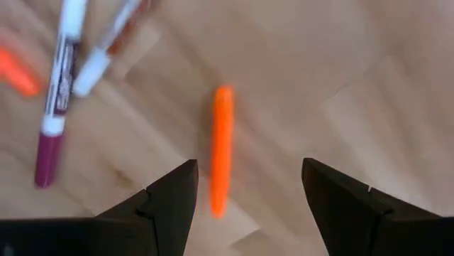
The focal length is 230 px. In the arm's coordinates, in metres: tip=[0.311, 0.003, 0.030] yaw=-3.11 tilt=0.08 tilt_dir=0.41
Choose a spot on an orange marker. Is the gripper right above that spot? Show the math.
Orange marker: pixel (223, 107)
Going straight down, the gripper lands at: (252, 127)
Offset right in the image ≈ -0.018 m
Offset up in the image ≈ 0.017 m
Image right, in the arm's axes = (cos(yaw), sin(yaw)) = (cos(-3.11), sin(-3.11)) = (-1.000, -0.032)
Image up, in the arm's axes = (-sin(yaw), cos(yaw)) = (0.032, -1.000)
Move = offset right × image right + offset up × image up = -0.018 × (-1.000, -0.032) + 0.017 × (0.032, -1.000) = (0.019, -0.016) m
Goal = tip + move = (0.311, 0.003) + (0.019, -0.016) = (0.330, -0.013) m
Length of the move = √(0.019² + (-0.016)²) = 0.025 m
Lined up (within 0.02 m)? 0.025 ≥ 0.02, so no
